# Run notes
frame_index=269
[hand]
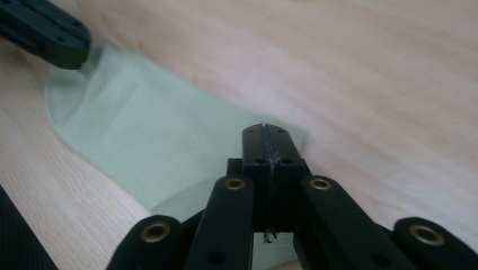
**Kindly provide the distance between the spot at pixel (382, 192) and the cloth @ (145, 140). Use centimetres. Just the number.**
13.7

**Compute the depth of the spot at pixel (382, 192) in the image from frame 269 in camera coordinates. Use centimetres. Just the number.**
12.6

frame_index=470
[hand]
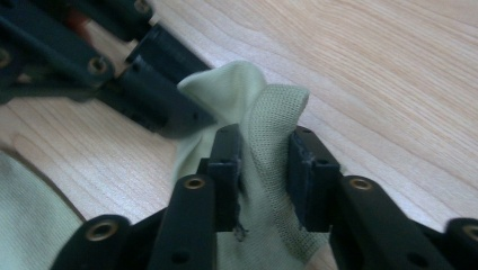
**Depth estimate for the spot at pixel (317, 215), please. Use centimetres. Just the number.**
7.0

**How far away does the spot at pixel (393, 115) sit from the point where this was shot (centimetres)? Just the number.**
12.1

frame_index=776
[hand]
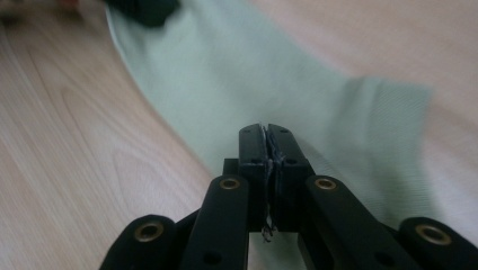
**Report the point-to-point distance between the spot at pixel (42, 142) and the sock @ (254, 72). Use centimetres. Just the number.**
12.9

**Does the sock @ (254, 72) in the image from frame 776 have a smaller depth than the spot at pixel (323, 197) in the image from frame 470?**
No.

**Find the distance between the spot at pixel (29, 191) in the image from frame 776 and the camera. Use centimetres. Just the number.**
13.3

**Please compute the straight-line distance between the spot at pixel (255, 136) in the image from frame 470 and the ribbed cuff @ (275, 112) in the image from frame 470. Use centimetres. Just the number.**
1.0

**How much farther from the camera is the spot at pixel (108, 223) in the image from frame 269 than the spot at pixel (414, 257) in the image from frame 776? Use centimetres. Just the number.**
8.0

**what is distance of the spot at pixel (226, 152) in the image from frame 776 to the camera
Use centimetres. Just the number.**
12.4

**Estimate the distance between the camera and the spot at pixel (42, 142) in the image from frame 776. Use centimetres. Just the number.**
14.2

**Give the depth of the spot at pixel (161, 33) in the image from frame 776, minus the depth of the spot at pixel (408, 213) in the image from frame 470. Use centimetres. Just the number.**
4.7

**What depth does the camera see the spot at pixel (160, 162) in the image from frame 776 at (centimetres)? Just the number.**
12.7

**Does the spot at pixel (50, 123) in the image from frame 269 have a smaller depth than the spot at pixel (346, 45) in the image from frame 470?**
No.

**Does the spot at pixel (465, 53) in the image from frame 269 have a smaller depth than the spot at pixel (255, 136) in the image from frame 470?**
No.

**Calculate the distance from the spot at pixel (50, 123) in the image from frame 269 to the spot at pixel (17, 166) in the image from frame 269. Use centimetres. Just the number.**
3.2

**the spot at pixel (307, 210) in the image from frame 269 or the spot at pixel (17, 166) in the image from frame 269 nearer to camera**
spot at pixel (307, 210) in the image from frame 269

